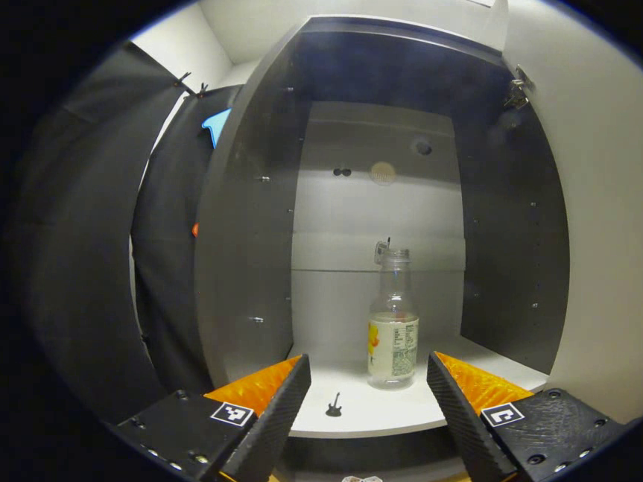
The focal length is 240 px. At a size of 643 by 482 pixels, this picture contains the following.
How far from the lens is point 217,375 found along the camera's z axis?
0.419 feet

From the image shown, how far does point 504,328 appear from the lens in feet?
0.850

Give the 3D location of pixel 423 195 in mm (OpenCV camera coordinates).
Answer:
(197, -105, 432)

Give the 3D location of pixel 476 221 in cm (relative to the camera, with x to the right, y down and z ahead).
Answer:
(28.1, -4.5, 37.0)

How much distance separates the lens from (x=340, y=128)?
469 mm

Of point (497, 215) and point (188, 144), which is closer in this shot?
point (497, 215)

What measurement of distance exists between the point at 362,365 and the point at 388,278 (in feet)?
0.548

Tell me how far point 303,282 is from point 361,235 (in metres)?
0.143

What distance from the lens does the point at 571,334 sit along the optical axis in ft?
0.418

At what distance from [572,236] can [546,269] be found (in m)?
0.064

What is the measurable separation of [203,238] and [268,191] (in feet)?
0.464

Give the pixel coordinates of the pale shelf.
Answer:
[386, 414]

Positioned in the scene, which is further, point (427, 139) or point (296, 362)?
point (427, 139)

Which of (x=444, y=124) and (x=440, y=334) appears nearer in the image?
(x=440, y=334)

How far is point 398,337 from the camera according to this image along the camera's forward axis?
22.5cm

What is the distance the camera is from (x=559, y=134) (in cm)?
15.0

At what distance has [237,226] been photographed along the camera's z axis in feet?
0.602

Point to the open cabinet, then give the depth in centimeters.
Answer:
(251, 228), 21.6 centimeters

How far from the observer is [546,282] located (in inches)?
7.41
